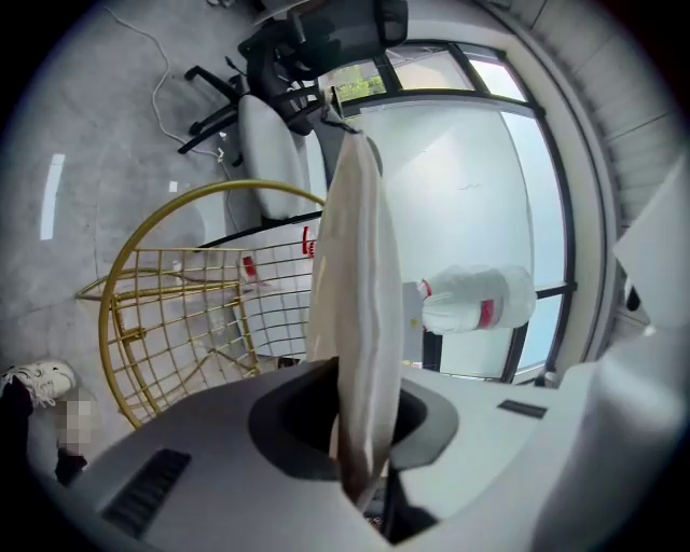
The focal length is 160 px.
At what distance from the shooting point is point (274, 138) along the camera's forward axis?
41.1cm

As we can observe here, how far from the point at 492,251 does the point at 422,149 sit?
0.902 metres

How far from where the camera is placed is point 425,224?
1034 mm

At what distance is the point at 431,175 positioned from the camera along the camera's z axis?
37.76 inches

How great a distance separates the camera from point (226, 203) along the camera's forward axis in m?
0.937

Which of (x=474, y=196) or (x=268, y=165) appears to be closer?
(x=268, y=165)

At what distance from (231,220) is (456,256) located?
63.65 inches

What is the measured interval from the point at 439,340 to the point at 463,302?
0.737 metres

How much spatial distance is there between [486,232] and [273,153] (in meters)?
1.340

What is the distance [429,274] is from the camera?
1.081m

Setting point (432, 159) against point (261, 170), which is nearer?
point (261, 170)

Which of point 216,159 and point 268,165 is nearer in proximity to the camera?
point 268,165

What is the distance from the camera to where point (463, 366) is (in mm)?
1102

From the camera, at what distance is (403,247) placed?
110.0 cm

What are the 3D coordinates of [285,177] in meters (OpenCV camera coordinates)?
(-0.203, -0.341, 0.489)

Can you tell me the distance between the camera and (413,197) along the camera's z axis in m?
1.023

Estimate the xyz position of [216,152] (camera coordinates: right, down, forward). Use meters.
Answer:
(-0.690, -0.670, 0.608)

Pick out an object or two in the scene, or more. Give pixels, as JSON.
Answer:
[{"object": "cushion", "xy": [356, 312]}, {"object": "office chair", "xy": [316, 43]}]
